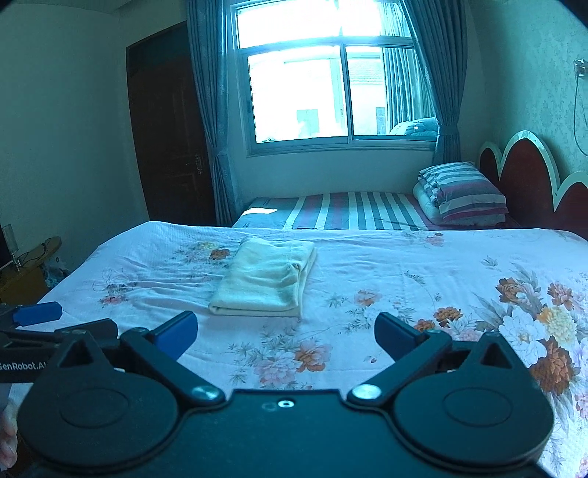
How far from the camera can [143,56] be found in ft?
6.233

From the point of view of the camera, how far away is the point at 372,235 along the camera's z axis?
777 millimetres

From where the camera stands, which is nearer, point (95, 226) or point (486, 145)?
point (486, 145)

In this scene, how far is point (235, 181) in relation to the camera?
2.271 metres

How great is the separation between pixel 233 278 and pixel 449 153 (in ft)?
6.752

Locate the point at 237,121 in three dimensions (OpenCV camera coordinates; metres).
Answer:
(-0.422, -1.084, 2.103)

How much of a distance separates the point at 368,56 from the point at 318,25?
492 millimetres

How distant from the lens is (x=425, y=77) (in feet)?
5.379

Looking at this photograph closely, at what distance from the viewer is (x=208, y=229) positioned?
0.936 metres

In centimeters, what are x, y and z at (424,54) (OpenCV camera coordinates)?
(106.0, -151.3, 152.0)

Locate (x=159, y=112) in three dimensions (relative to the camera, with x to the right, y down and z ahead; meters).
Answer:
(-1.205, -1.296, 2.143)

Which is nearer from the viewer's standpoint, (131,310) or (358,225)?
(131,310)

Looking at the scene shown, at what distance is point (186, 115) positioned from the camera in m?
2.124

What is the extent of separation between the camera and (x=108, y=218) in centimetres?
220.8

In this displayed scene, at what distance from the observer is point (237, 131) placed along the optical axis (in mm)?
2138

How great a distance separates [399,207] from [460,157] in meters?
0.770

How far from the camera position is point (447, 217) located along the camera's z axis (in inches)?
55.96

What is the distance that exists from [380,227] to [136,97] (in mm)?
2532

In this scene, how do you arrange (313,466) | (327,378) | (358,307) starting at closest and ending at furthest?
(313,466), (327,378), (358,307)

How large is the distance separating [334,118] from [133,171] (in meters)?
2.027

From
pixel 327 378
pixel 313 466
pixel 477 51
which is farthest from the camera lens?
pixel 477 51

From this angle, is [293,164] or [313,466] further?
[293,164]

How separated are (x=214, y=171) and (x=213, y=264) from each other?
5.546ft
